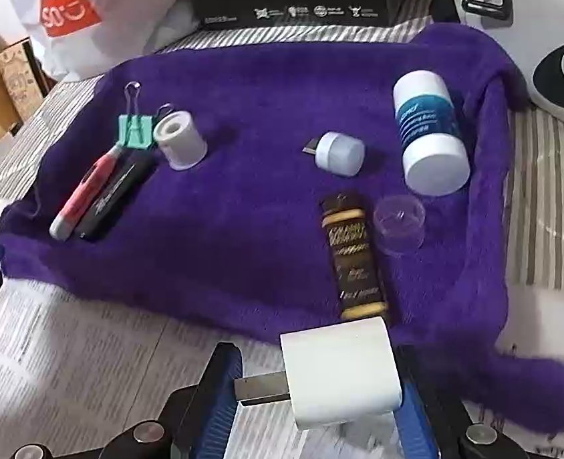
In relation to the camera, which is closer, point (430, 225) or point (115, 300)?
point (430, 225)

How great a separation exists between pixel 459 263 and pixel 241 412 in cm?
13.2

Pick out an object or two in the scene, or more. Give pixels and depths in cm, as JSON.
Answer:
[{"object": "white USB charger", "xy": [341, 374], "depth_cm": 9.8}]

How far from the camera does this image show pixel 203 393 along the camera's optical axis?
0.093 metres

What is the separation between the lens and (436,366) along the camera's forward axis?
14.3 cm

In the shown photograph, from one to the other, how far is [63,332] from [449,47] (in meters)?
0.325

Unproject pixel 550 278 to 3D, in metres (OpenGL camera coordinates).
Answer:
(0.138, -0.024, -0.179)

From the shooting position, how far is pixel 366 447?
0.536ft

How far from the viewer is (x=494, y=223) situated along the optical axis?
17.0 centimetres

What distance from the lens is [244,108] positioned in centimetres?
31.2

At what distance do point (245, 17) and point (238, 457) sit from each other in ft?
1.295

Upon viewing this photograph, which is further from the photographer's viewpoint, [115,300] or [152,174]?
[152,174]

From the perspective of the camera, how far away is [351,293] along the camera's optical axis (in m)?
0.193

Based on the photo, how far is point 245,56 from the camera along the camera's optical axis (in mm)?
309

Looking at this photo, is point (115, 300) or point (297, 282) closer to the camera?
point (297, 282)

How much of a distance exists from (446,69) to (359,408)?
0.760 feet

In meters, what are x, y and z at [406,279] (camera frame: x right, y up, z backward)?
(0.062, -0.025, -0.199)

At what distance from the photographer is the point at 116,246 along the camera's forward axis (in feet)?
0.880
